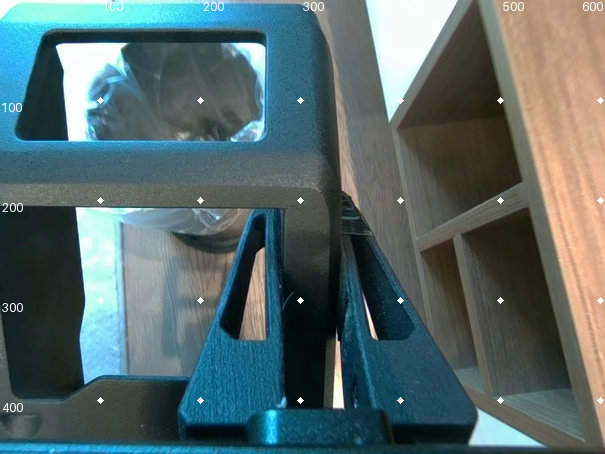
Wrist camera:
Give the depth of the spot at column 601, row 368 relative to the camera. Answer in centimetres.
Its depth is about 28.1 centimeters.
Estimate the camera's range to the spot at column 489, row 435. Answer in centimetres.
41.8 centimeters, roughly.
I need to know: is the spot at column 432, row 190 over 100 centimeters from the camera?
No.
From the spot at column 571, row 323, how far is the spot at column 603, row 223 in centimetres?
Approximately 7.7 centimeters.
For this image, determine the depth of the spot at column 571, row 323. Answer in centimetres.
About 29.1 centimeters.
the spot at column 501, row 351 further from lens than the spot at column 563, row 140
Yes.
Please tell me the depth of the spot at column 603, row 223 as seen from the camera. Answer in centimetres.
The spot at column 603, row 223 sits about 30.5 centimeters away.
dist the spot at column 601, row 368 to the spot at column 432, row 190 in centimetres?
32.9 centimeters or so.
